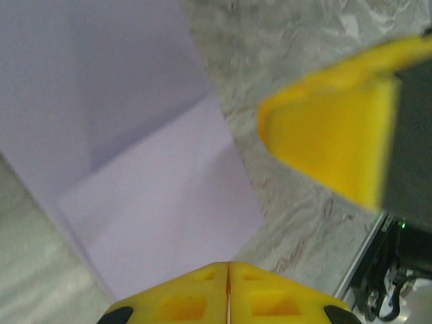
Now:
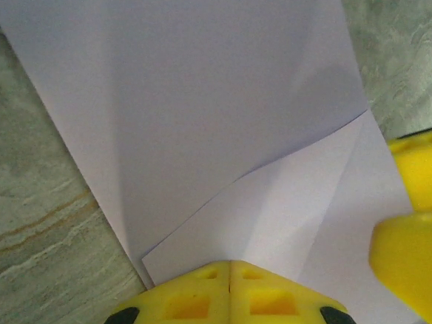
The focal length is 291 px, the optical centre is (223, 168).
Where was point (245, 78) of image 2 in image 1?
[114, 73]
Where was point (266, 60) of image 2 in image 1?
[131, 60]
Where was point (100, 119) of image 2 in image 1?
[1, 104]
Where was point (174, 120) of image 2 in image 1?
[58, 103]
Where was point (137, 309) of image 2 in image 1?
on the gripper
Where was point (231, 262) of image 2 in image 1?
on the gripper
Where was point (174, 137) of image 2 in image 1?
[60, 115]
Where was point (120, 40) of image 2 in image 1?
[9, 54]
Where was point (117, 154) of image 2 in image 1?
[17, 126]
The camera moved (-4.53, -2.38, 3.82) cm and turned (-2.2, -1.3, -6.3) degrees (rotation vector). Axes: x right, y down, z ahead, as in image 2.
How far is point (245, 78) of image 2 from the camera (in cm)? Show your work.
Same point in image 1: (114, 73)
Lens distortion: small
With the camera's turn undone = (114, 73) rotated by (2.2, 1.3, 6.3) degrees = (132, 50)
Disparity in x = 132 - 245 = -113 px
Pixels from centre = 132 - 223 = -91 px
Depth = (focal length · move right - pixels from centre · move ahead) / disparity = (291 · (-4.53) - (-91) · 3.82) / (-113) = (-1318.23 - (-347.62)) / (-113) = -970.61 / (-113) = 8.6 cm
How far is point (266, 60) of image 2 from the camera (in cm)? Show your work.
Same point in image 1: (131, 60)
Lens distortion: small
With the camera's turn undone = (131, 60) rotated by (2.2, 1.3, 6.3) degrees = (150, 39)
Disparity in x = 150 - 266 = -116 px
Pixels from centre = 150 - 223 = -73 px
Depth = (focal length · move right - pixels from centre · move ahead) / disparity = (291 · (-4.53) - (-73) · 3.82) / (-116) = (-1318.23 - (-278.86)) / (-116) = -1039.37 / (-116) = 9.0 cm
